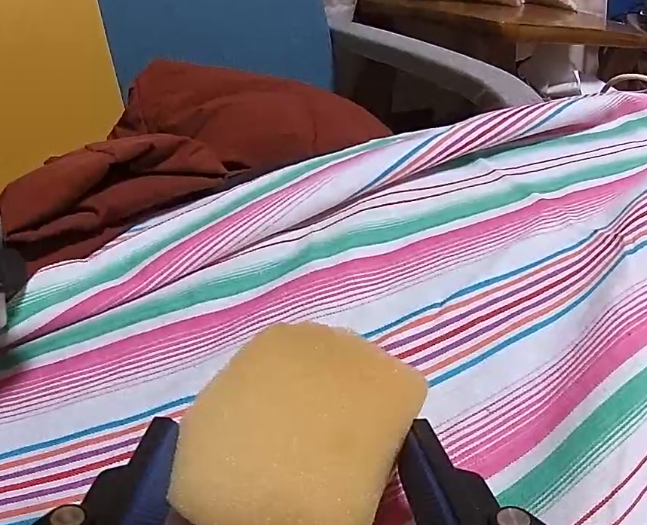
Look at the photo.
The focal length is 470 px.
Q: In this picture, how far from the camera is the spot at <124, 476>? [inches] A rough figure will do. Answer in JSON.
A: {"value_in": 3}
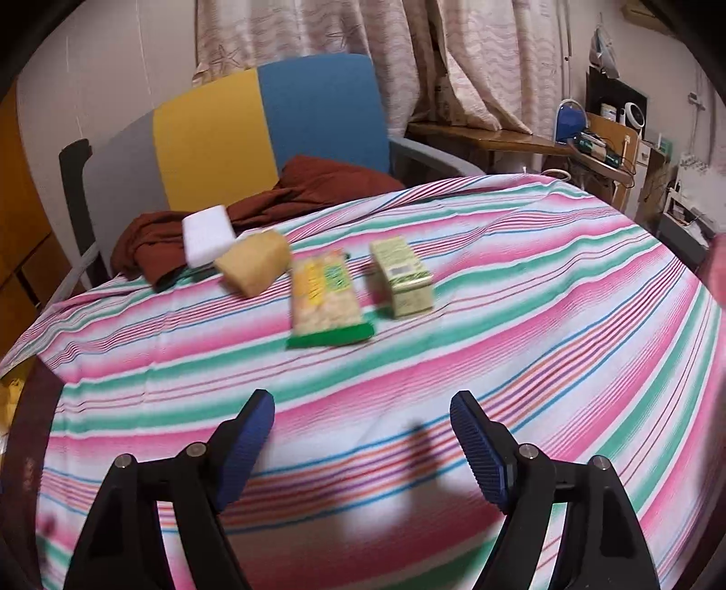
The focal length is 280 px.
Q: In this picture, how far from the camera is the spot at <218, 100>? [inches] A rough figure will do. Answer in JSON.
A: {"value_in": 23}
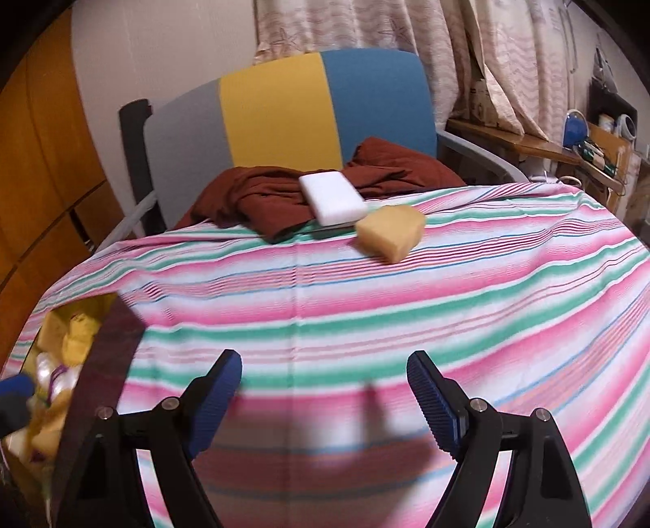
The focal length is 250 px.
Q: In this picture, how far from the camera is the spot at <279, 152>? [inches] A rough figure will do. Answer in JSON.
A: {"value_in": 30}
